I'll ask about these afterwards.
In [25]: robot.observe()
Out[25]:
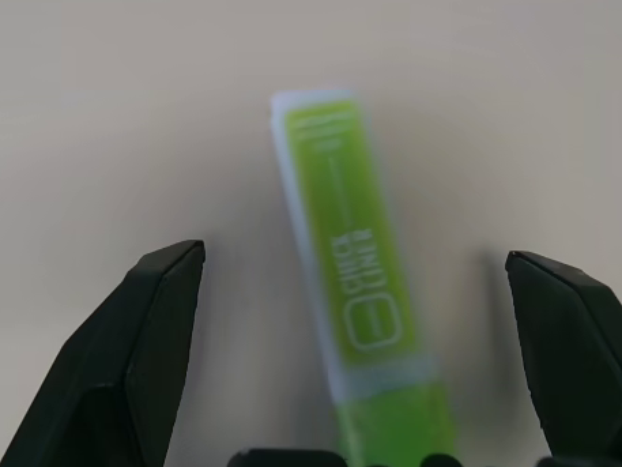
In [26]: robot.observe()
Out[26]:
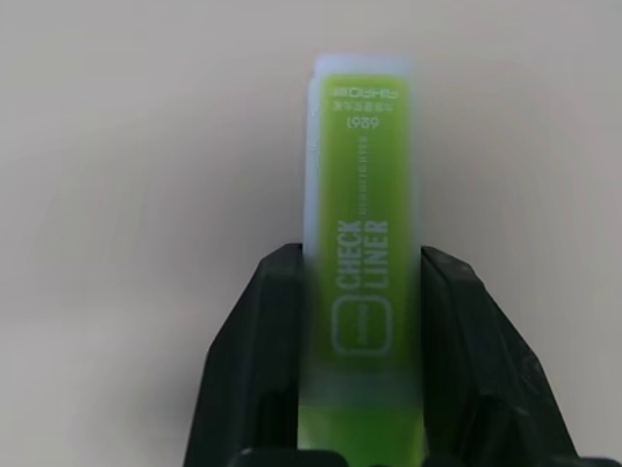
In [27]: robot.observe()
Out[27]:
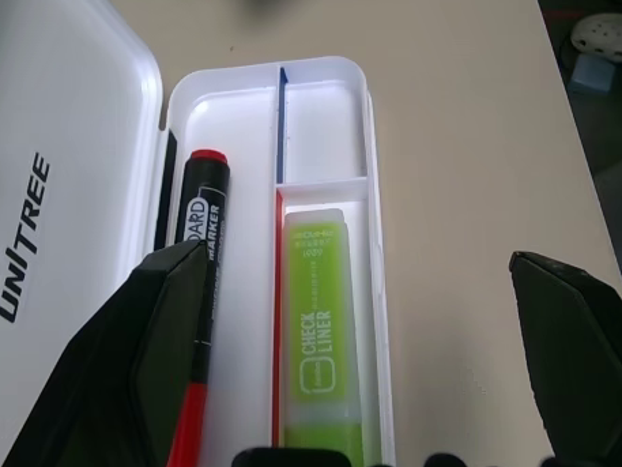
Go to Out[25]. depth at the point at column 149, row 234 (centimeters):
13
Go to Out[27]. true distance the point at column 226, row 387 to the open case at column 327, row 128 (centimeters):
12
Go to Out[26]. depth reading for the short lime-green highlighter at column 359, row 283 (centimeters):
10
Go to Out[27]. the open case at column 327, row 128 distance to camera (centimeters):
24
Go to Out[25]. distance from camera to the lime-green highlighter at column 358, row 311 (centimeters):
13
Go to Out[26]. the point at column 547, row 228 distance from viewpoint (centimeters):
12
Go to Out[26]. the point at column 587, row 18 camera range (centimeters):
13
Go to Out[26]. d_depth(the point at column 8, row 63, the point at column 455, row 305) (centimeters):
5
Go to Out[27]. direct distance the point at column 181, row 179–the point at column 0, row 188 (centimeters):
8
